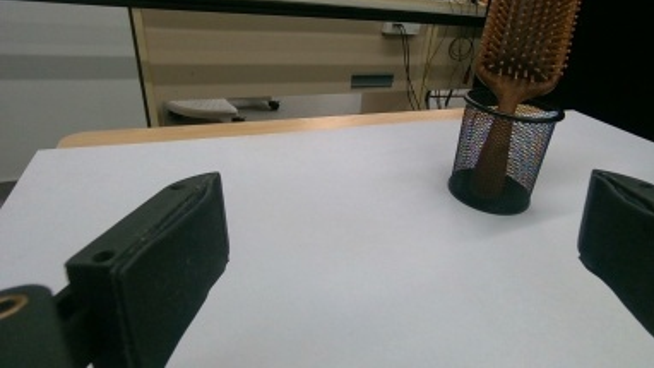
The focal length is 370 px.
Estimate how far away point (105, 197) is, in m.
0.308
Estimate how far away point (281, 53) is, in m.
1.439
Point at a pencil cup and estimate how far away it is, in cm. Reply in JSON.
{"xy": [502, 139], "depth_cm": 32.1}
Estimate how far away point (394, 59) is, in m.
1.655
